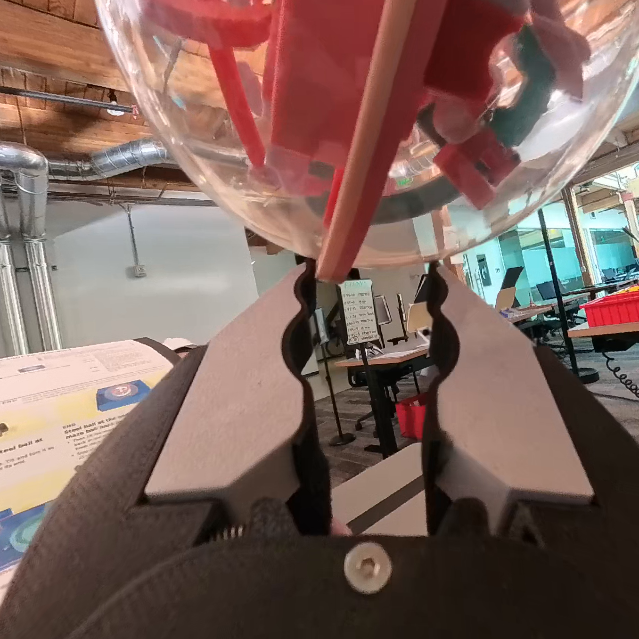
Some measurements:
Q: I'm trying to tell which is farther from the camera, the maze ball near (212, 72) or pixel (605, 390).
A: Pixel (605, 390)
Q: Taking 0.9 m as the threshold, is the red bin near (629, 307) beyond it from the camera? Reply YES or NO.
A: YES
